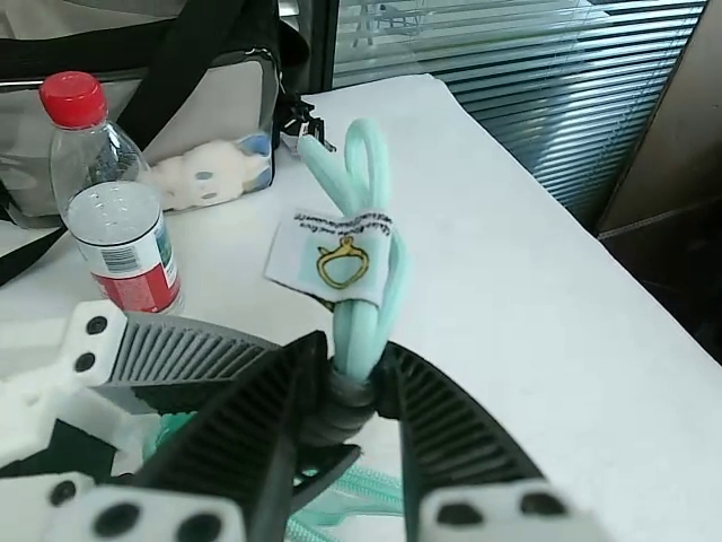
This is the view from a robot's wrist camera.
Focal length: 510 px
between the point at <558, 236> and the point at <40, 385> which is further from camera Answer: the point at <558, 236>
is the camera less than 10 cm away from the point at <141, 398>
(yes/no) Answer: no
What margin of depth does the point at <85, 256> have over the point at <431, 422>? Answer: 24.3 cm
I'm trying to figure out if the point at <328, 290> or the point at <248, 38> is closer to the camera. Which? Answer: the point at <328, 290>
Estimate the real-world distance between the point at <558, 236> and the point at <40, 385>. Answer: 52.7 cm
